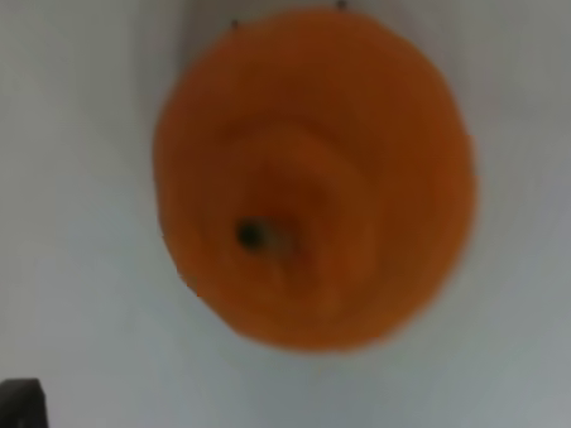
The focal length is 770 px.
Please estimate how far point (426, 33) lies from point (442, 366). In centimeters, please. About 10.1 centimeters
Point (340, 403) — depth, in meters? About 0.241 meters
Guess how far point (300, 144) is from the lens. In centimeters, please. About 20.6 centimeters
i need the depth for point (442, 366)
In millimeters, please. About 238 millimeters
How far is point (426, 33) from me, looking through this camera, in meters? About 0.215 meters
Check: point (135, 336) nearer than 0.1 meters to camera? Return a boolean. False
